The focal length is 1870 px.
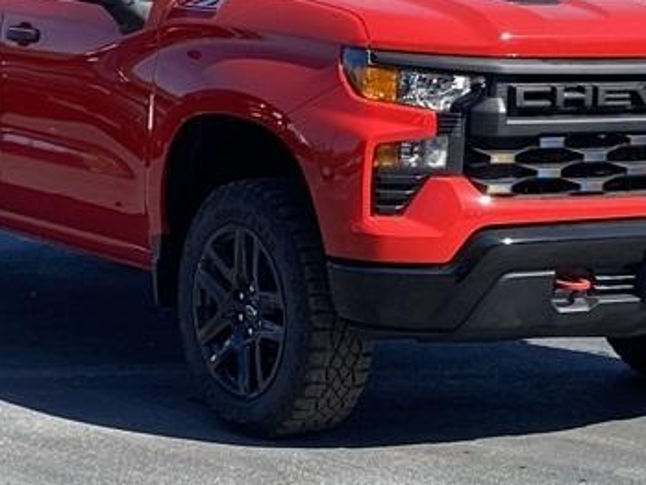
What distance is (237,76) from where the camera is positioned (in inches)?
236

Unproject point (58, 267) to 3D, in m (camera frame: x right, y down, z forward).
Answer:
(-1.37, 0.13, 9.69)

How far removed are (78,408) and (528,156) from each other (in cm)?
206

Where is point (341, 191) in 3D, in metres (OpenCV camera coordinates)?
(0.06, -0.15, 5.63)

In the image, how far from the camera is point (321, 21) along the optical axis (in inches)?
226

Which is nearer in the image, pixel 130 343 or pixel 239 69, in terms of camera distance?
pixel 239 69

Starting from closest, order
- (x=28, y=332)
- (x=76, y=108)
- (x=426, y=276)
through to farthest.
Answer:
(x=426, y=276), (x=76, y=108), (x=28, y=332)

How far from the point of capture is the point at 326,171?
5673 millimetres

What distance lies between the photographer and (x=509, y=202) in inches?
221

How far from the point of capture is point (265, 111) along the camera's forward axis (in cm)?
588

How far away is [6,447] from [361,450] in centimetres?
118

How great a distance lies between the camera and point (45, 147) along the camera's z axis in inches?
278

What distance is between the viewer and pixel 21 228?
24.4 ft

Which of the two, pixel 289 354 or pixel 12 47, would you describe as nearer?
pixel 289 354

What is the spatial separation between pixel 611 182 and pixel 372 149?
0.78 metres

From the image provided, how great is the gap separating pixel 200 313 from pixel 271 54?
985 millimetres

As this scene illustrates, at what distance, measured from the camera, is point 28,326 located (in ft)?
27.2

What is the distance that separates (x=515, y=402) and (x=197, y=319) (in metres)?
1.27

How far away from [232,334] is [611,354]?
2129mm

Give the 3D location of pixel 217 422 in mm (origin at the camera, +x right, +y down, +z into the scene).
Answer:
(-362, 619, 6445)

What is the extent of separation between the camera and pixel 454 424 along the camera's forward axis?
6.51 meters

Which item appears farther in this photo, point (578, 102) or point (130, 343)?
point (130, 343)

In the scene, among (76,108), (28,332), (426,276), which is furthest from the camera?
(28,332)
